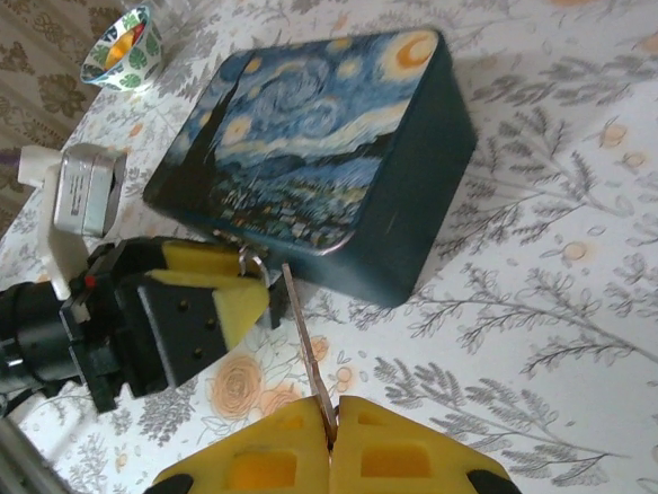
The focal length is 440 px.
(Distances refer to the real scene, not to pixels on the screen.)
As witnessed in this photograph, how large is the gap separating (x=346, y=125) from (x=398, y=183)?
0.04m

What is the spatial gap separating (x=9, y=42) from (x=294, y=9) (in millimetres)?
458

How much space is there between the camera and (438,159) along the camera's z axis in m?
0.23

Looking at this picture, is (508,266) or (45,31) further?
(45,31)

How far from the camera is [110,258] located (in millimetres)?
210

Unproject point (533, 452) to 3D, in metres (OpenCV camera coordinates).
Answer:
(0.084, 0.085, 0.180)

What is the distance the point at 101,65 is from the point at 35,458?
1.524 feet

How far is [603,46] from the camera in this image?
25.5cm

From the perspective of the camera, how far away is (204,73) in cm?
50.0

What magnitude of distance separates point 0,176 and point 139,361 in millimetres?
610

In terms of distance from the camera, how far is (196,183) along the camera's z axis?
247 millimetres

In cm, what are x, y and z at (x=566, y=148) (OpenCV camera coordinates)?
(12.7, -5.3, 23.7)

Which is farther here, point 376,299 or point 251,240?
point 376,299

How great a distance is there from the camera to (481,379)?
203 mm

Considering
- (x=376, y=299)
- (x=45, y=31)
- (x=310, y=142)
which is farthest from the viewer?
(x=45, y=31)

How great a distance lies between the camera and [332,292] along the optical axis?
26.9 cm

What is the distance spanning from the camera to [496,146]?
0.26m

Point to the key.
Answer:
(307, 346)
